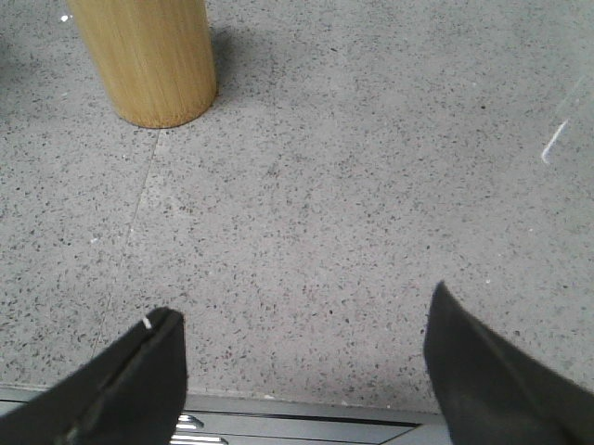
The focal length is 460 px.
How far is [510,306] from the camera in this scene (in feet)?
0.87

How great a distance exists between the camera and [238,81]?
0.36 m

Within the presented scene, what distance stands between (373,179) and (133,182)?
16.2 centimetres

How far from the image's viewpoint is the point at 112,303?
10.37 inches

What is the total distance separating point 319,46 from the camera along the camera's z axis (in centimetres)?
38.1

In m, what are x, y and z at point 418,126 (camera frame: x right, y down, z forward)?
(0.091, -0.063, 0.336)

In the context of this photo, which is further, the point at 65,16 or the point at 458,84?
the point at 65,16

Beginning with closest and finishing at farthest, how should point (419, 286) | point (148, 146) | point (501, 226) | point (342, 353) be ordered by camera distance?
point (342, 353)
point (419, 286)
point (501, 226)
point (148, 146)

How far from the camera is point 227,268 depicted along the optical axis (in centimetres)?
27.5

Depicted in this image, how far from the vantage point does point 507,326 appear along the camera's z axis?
0.26 meters

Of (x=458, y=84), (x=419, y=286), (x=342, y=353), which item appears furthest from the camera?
(x=458, y=84)

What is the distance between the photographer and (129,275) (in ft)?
0.89

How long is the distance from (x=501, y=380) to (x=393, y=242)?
0.688 feet

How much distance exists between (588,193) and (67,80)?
1.265ft

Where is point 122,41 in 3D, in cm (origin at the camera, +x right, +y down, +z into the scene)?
(-10.0, -9.9, 26.7)

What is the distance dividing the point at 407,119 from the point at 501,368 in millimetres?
281

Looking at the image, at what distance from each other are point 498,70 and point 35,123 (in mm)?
355

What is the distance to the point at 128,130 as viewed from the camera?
13.03 inches

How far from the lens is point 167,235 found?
287 mm

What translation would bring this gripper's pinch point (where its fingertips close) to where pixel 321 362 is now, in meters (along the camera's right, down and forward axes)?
(0.012, 0.049, 0.131)

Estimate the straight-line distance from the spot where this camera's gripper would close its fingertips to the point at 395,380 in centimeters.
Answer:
14.7

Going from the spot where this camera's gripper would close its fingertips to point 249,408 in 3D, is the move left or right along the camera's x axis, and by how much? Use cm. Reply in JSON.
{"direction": "left", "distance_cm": 2.6}

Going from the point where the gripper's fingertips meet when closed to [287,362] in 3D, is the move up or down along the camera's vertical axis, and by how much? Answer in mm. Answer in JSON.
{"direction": "down", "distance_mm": 49}

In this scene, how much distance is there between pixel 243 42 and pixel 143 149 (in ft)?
0.43

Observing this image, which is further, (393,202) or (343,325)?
(393,202)

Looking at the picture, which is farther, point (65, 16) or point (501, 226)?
point (65, 16)

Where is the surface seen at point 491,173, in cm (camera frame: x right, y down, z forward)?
(13.5, -2.6, 31.4)
